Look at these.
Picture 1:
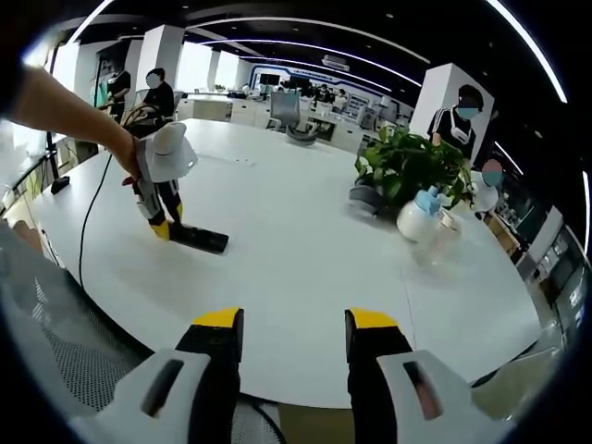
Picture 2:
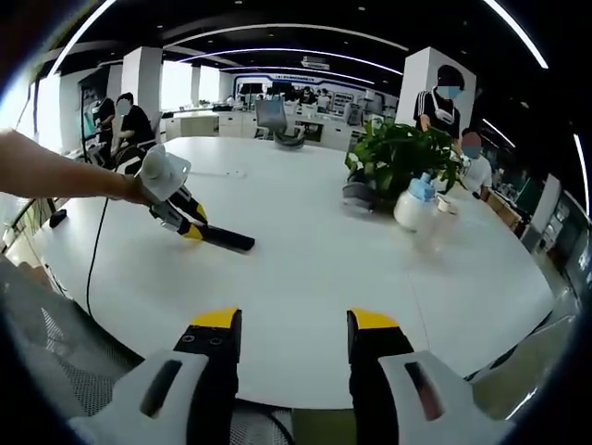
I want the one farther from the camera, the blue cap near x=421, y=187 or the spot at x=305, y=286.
the blue cap near x=421, y=187
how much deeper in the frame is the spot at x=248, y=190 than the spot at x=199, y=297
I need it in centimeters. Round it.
31 centimetres
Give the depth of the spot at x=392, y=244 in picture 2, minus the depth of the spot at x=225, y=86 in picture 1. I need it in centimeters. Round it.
-410 centimetres
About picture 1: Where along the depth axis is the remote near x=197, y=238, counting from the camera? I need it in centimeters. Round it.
32 centimetres
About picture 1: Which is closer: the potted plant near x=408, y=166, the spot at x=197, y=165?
the potted plant near x=408, y=166
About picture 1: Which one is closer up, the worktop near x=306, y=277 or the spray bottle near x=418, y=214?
the worktop
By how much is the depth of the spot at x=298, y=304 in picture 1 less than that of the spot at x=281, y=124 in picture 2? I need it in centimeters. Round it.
184 centimetres
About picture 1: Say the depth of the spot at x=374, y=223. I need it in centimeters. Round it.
51 centimetres
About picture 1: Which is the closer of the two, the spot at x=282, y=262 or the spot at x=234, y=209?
the spot at x=282, y=262
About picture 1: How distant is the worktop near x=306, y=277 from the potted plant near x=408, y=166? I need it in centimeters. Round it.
40 centimetres
